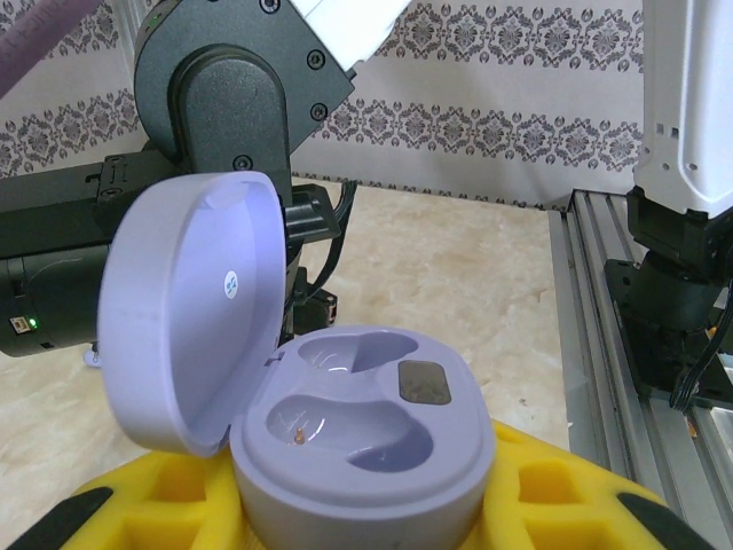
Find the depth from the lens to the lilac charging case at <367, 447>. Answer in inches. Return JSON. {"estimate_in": 2.7}
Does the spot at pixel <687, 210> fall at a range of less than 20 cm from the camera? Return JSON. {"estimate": false}
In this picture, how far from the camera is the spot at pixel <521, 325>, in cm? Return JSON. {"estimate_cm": 41.6}
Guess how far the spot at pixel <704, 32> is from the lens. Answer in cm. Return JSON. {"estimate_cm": 23.8}
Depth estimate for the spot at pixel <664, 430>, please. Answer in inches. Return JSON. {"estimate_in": 12.8}
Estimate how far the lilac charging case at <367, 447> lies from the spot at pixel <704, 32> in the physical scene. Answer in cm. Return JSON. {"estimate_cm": 29.4}
